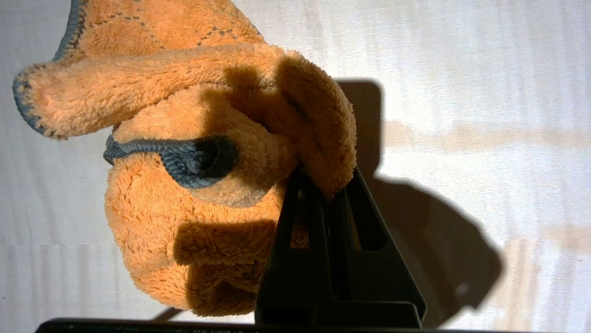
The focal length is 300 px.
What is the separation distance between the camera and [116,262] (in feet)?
0.563

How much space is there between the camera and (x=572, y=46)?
145 millimetres

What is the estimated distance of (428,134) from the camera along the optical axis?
15.4cm

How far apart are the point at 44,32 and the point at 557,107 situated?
0.268 metres

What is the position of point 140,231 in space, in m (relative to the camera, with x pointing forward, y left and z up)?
(0.113, 0.059, -0.023)

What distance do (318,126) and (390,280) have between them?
0.054 meters

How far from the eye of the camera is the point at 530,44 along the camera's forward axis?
14.6 centimetres

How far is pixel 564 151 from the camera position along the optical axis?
151mm

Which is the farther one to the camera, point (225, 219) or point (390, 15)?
point (390, 15)

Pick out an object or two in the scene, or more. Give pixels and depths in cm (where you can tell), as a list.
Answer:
- cloth [184, 162]
- tabletop [461, 92]: 15.0 cm

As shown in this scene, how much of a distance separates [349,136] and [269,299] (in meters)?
0.060

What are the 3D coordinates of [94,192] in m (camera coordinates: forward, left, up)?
(0.167, 0.112, -0.013)

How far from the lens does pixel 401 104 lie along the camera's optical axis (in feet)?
0.502

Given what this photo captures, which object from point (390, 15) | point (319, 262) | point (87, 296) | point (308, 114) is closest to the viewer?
point (319, 262)

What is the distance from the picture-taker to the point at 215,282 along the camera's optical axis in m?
0.121

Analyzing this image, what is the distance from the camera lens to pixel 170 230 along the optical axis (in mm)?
115

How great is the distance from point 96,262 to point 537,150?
247 mm

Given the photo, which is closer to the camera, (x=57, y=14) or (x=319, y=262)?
(x=319, y=262)
